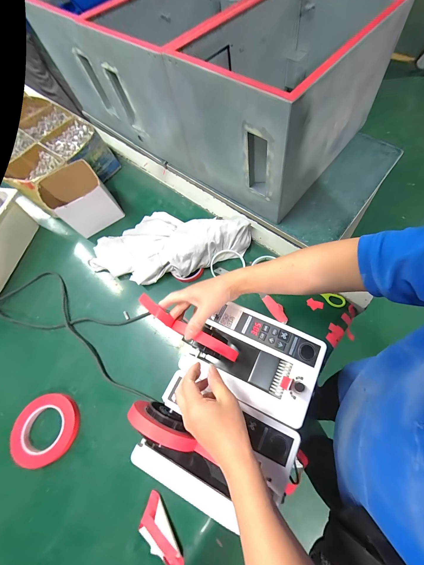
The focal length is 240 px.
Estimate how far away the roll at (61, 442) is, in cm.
47.4
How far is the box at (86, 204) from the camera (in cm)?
64.6
